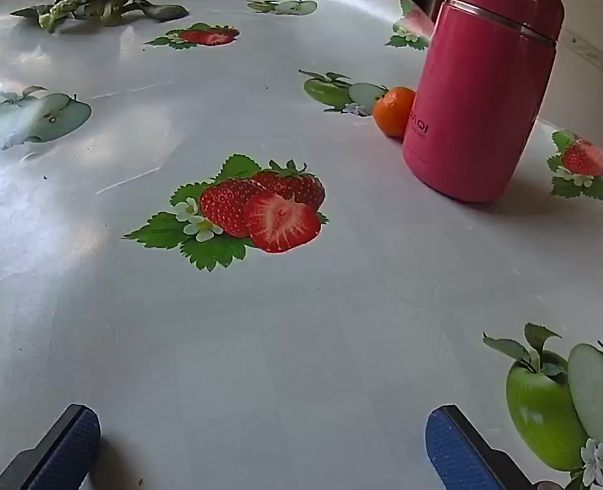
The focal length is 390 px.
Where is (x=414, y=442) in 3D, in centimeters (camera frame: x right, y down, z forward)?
(3.7, 6.1, 10.8)

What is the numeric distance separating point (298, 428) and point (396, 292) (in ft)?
0.230

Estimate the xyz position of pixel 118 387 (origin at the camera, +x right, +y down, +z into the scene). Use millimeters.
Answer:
(-58, 44, 107)

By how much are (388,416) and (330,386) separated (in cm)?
2.2

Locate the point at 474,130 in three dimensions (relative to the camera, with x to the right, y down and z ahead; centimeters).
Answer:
(8.8, -6.0, 18.0)

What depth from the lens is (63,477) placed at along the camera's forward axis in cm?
6.9

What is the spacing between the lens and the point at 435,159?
20.3 centimetres

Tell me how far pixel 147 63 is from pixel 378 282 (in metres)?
0.262

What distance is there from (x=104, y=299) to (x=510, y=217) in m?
0.214

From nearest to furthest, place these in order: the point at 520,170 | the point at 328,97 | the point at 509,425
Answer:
the point at 509,425
the point at 520,170
the point at 328,97

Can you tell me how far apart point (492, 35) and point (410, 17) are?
0.899ft

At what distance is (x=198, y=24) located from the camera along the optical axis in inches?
13.89

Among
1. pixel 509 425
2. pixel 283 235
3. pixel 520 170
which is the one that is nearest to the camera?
pixel 509 425

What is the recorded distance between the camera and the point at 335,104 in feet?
0.900

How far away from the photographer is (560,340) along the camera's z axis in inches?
5.75

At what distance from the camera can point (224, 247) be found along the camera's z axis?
0.518 ft

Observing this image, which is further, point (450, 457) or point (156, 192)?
point (156, 192)

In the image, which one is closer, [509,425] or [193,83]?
[509,425]

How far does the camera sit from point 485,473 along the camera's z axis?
0.235 feet

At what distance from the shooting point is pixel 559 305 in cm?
16.2

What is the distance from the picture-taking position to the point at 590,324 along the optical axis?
0.509ft

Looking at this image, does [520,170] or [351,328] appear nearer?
[351,328]
